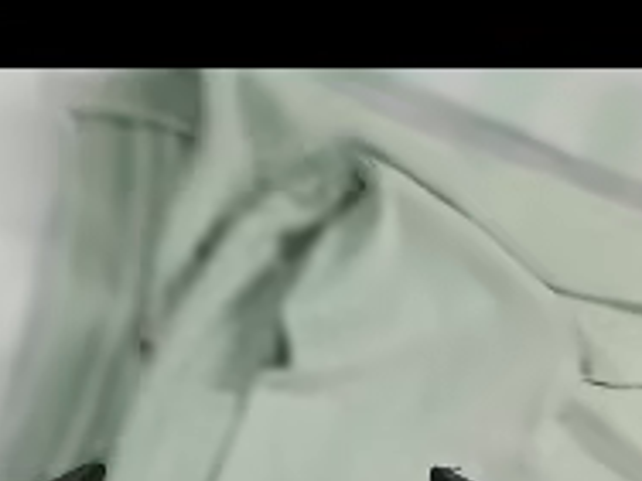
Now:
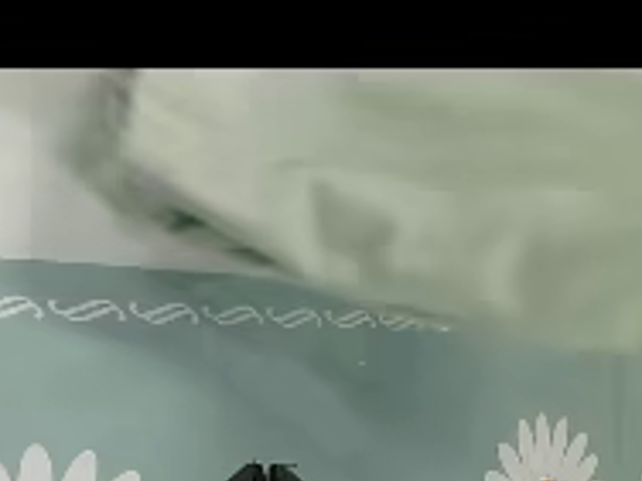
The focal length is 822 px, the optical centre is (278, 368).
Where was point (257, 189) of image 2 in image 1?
[509, 474]
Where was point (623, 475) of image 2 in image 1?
out of view
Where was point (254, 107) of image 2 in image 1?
[529, 408]
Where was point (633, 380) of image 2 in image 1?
out of view
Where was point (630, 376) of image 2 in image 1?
out of view
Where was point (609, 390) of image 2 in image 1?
out of view
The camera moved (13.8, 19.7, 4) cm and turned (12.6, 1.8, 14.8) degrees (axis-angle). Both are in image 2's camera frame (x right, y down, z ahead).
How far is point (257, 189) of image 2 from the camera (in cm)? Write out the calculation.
In image 1: (509, 474)
Lens distortion: small
Corrected for the turn = (509, 474) rotated by (-12.6, -1.8, -14.8) degrees = (535, 599)
Parallax in y = 599 − 189 = 410 px
Pixels from centre = 599 − 368 = 231 px
Depth = (focal length × move down − pixels from centre × move ahead) ÷ parallax = (822 × 19.7 − 231 × 4) ÷ 410 = (16193.4 − 924) ÷ 410 = 15269.4 ÷ 410 = 37.2 cm
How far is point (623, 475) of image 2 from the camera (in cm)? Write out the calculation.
In image 1: out of view, so can't triangulate
Depth by eye ≈ 53.9 cm
